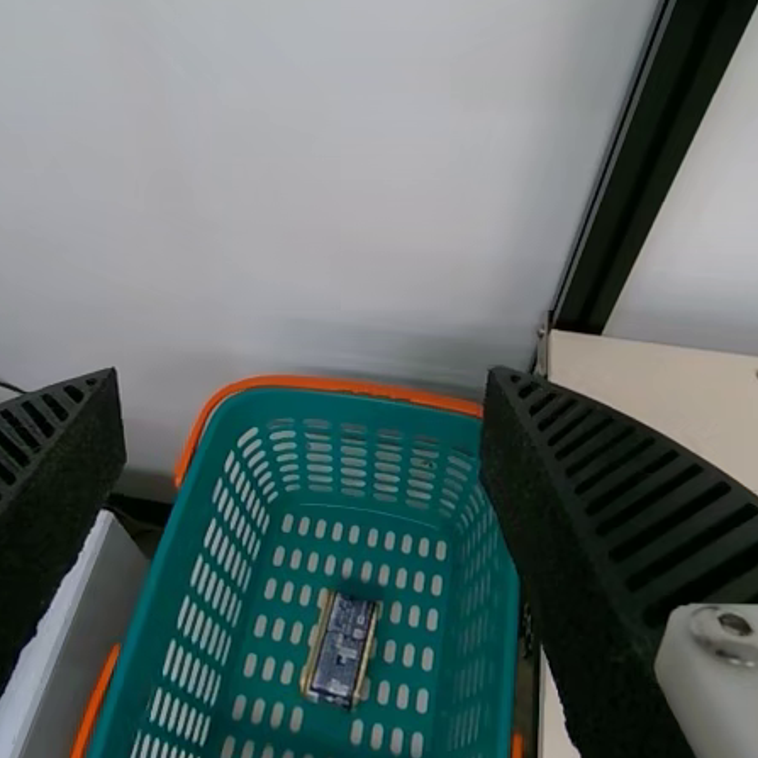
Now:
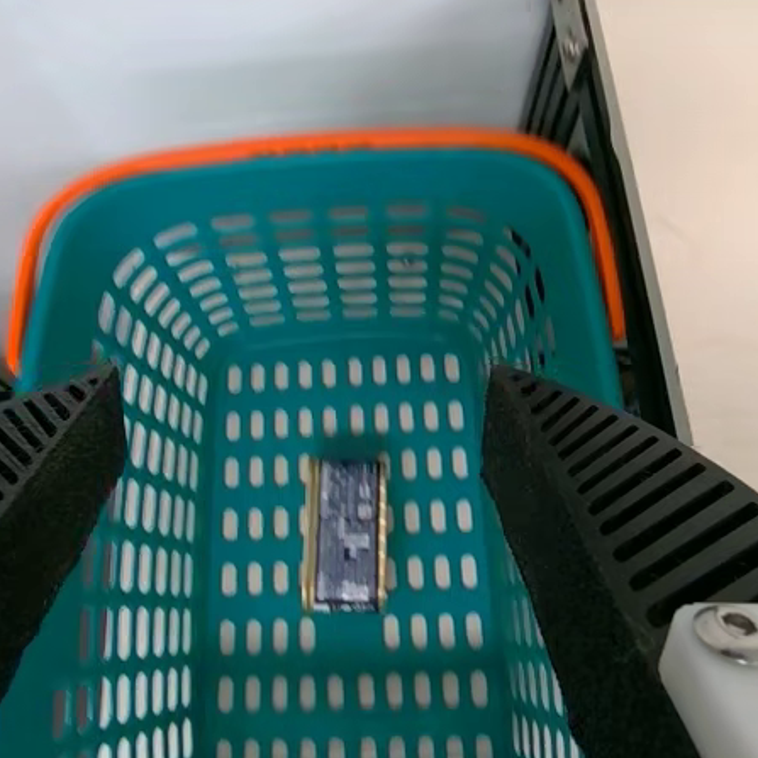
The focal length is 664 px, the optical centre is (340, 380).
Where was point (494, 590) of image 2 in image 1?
[437, 718]
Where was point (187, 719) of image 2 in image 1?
[199, 757]
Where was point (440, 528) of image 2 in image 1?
[408, 664]
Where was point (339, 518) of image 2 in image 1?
[340, 633]
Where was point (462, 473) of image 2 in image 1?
[432, 628]
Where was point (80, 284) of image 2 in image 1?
[222, 443]
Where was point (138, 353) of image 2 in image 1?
[237, 490]
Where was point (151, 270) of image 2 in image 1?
[259, 441]
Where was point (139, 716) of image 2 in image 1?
[178, 732]
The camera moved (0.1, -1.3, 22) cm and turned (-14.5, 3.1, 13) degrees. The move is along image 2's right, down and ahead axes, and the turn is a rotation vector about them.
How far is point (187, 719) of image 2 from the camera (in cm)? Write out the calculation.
In image 1: (199, 757)
Lens distortion: small
Without the rotation = (199, 757) rotated by (14.5, -3.1, -13) degrees = (241, 585)
Shift in y = 585 - 719 = -134 px
Pixels from centre = 585 - 380 = 205 px
Depth = (focal length * move down - pixels from centre * move ahead) / shift = (664 * (-1.3) - 205 * 22) / (-134) = (-863.2 - 4510) / (-134) = -5373.2 / (-134) = 40.1 cm
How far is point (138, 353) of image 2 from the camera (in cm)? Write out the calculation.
In image 1: (237, 490)
Lens distortion: small
Without the rotation = (237, 490) rotated by (14.5, -3.1, -13) degrees = (210, 347)
Shift in x = 210 - 138 = 72 px
Pixels from centre = 210 - 340 = -130 px
Depth = (focal length * move right - pixels from centre * move ahead) / shift = (664 * 0.1 - (-130) * 22) / 72 = (66.4 - (-2860)) / 72 = 2926.4 / 72 = 40.6 cm
